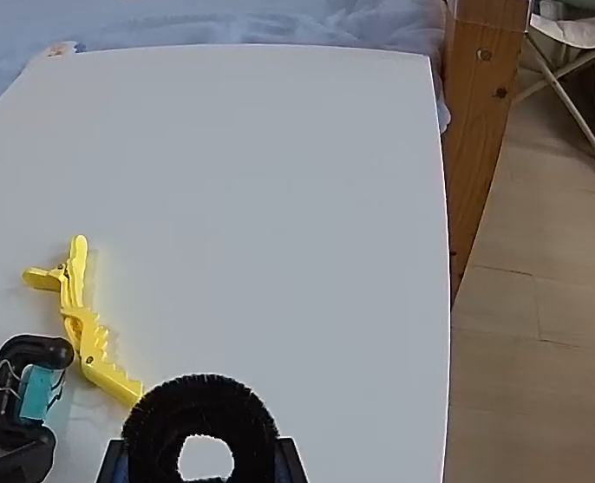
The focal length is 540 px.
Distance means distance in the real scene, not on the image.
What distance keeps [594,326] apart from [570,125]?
0.594 meters

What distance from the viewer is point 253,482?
0.353 feet

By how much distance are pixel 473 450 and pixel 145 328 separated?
0.587 m

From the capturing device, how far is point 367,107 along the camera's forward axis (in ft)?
1.129

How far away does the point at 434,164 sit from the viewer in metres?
0.304

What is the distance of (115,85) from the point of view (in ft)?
1.255

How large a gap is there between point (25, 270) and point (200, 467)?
0.487 ft

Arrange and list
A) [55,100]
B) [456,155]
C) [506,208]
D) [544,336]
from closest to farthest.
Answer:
[55,100] < [456,155] < [544,336] < [506,208]

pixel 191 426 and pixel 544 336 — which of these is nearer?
pixel 191 426

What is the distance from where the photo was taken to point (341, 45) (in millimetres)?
463

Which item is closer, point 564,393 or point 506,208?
point 564,393

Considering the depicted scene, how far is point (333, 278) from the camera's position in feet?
0.811

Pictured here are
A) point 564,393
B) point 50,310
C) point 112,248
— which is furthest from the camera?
point 564,393

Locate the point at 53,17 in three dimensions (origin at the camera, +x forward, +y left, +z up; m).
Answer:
(0.704, 0.350, 0.356)

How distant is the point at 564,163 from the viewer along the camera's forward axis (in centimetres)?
107.6

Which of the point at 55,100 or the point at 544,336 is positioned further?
the point at 544,336

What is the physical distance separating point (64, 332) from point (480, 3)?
365 mm

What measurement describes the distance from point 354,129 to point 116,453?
263mm

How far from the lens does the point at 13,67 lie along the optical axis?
0.553m

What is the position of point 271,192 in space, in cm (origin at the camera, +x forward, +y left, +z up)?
(28.9, 1.4, 2.7)

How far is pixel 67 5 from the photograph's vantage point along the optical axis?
29.09 inches

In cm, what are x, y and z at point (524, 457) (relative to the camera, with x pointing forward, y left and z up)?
(65.6, -32.9, -28.2)

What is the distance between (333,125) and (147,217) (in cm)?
13.0
